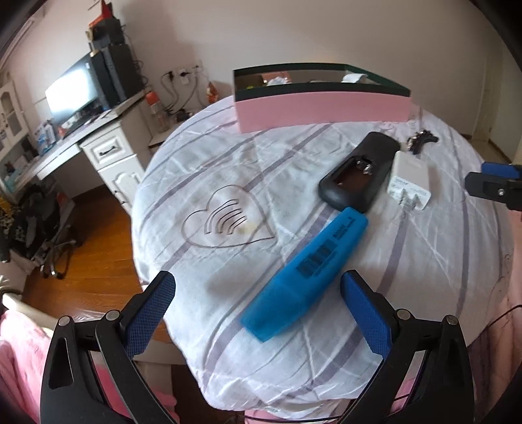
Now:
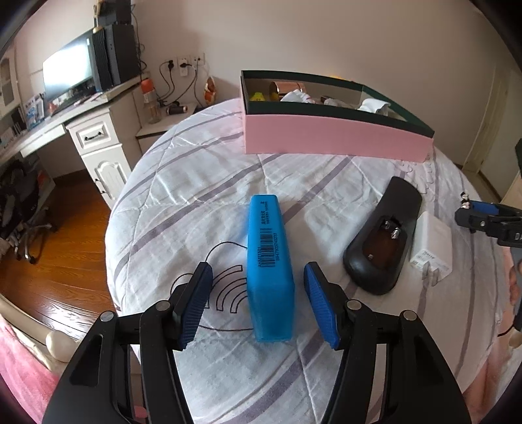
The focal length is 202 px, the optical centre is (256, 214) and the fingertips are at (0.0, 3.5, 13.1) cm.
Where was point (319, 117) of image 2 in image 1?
[298, 93]
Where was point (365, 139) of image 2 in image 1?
[342, 106]
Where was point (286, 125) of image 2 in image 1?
[269, 104]
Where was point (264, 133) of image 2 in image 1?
[254, 114]
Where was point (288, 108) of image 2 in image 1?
[269, 91]
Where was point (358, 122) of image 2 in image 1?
[333, 92]
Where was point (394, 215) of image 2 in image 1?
[364, 155]
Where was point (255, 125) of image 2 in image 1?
[244, 109]
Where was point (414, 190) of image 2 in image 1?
[392, 141]
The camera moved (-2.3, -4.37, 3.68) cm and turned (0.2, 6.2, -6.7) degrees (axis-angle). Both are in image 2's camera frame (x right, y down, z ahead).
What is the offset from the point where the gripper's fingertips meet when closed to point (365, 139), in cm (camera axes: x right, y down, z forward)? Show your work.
Same point in image 1: (342, 106)
Lens distortion: significant, but it mostly cancels in the depth
Without the rotation = (342, 106) rotated by (-0.2, -6.2, 6.7) degrees = (328, 120)
Parallax in x = 328 - 365 = -37 px
Pixels from centre = 328 - 256 = 72 px
Depth = (focal length * move right - pixels from centre * move ahead) / parallax = (202 * (-2.3) - 72 * 3.68) / (-37) = (-464.6 - 264.96) / (-37) = -729.56 / (-37) = 19.7 cm
Right of the camera ~ 12.7 cm
Down from the camera ~ -8.7 cm
From the fingertips = (right, down, depth) - fingertips = (12.7, -8.7, 19.7) - (0.0, 3.5, 13.1) = (12.7, -12.2, 6.6) cm
Would closing now pinch that exact spot? no
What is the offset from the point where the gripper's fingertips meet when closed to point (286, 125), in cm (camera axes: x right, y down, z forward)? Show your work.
Same point in image 1: (269, 104)
Lens distortion: significant, but it mostly cancels in the depth
Without the rotation = (269, 104) rotated by (-0.2, -6.2, 6.7) degrees = (260, 106)
Parallax in x = 260 - 286 = -26 px
Pixels from centre = 260 - 256 = 4 px
Depth = (focal length * move right - pixels from centre * move ahead) / parallax = (202 * (-2.3) - 4 * 3.68) / (-26) = (-464.6 - 14.72) / (-26) = -479.32 / (-26) = 18.4 cm
Right of the camera ~ 3.1 cm
Down from the camera ~ -8.9 cm
From the fingertips = (right, down, depth) - fingertips = (3.1, -8.9, 18.4) - (0.0, 3.5, 13.1) = (3.1, -12.4, 5.3) cm
Would closing now pinch that exact spot? no
